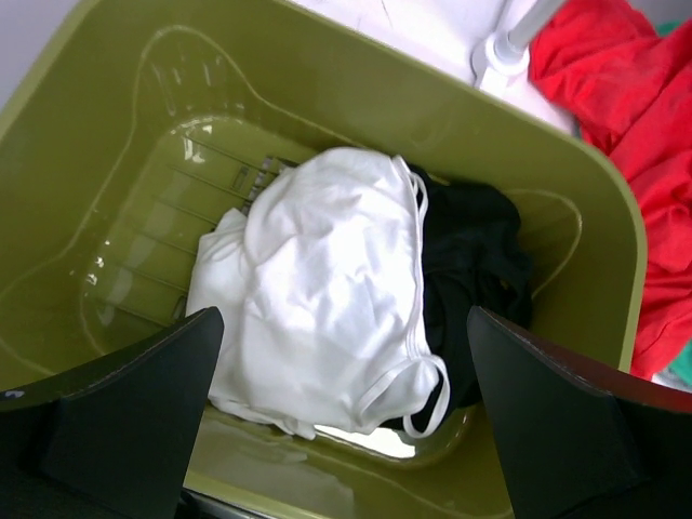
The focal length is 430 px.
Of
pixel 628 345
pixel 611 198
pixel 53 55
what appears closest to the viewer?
pixel 53 55

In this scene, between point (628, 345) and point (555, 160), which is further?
point (555, 160)

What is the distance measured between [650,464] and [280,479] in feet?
0.744

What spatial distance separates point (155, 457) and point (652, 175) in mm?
488

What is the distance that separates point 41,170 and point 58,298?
0.105 metres

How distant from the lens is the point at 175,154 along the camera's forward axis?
0.376 m

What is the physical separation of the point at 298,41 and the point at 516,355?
0.853 feet

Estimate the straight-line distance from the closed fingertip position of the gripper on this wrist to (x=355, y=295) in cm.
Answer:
16.2

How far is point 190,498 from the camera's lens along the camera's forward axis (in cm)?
33.5

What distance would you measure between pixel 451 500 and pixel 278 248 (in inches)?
8.64

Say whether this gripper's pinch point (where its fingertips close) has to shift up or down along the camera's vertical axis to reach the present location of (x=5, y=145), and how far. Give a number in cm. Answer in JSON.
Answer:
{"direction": "up", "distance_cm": 7.9}

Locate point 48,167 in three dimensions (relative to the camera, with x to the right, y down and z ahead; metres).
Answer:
(-0.180, -0.059, 0.251)

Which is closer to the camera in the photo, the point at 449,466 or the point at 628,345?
the point at 628,345

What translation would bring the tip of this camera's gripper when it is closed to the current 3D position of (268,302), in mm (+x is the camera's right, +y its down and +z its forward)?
(-59, 10, 170)

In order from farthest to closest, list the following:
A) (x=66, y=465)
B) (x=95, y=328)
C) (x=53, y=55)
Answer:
1. (x=95, y=328)
2. (x=53, y=55)
3. (x=66, y=465)

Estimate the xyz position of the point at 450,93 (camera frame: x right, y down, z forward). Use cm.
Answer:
(6.8, -11.5, 28.2)

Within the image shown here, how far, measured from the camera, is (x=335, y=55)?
0.932 feet

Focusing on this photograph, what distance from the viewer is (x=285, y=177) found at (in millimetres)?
357

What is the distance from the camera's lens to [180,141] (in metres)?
0.378

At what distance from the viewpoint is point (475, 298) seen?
32.7cm

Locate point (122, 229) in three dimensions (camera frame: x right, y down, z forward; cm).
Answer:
(-19.0, -3.1, 35.4)

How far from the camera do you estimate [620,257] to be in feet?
0.940

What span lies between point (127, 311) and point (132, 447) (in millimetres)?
290

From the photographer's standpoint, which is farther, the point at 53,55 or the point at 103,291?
the point at 103,291

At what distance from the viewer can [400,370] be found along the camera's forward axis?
12.50 inches

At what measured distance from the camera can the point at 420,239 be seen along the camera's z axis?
0.318m

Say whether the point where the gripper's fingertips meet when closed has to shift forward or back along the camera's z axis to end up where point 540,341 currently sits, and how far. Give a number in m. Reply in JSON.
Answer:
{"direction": "back", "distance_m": 0.040}
